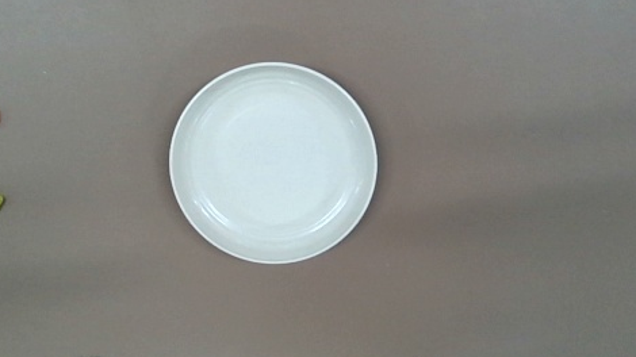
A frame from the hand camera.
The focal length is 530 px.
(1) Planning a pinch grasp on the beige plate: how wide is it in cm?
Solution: Roughly 20.0 centimeters.
